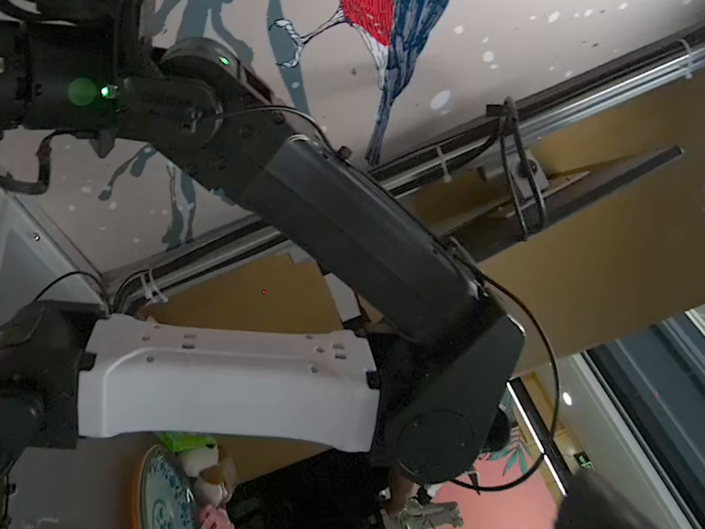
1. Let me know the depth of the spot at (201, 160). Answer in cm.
About 31.2 cm.
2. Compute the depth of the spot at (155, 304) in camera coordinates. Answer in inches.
About 32.4 in.
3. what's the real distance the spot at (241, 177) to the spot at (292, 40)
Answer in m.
About 0.326 m.
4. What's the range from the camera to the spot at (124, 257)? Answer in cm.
About 77.3 cm.
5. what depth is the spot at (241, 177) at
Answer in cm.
About 32.3 cm.
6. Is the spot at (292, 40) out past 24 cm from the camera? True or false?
True.
